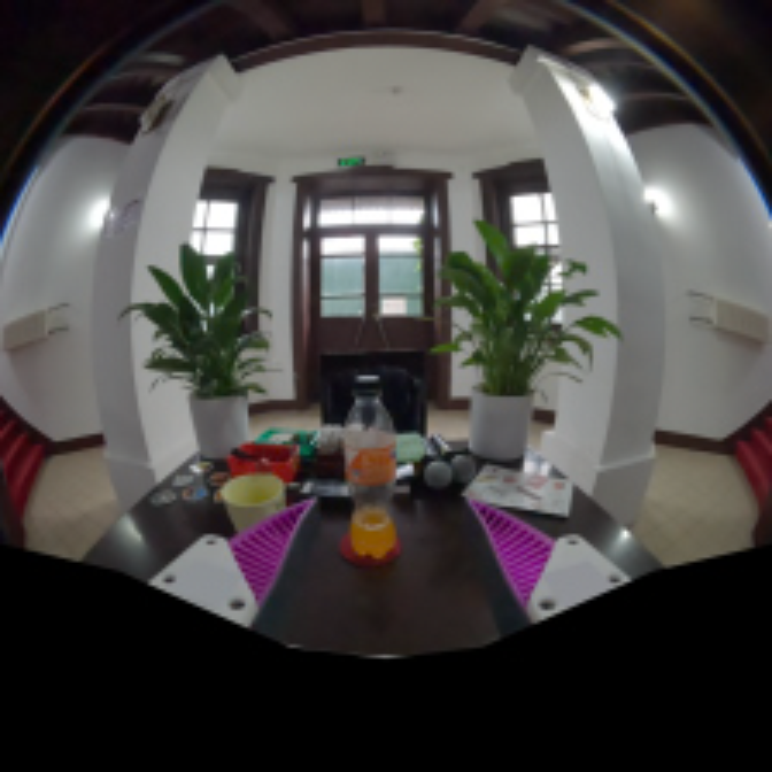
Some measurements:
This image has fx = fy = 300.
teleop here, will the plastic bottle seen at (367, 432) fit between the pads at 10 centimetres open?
Yes.

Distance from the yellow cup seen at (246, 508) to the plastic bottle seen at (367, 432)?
The distance is about 18.8 centimetres.

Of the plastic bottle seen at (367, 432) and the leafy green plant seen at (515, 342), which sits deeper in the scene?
The leafy green plant is the farther one.

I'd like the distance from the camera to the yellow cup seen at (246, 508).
That's 32.8 centimetres.

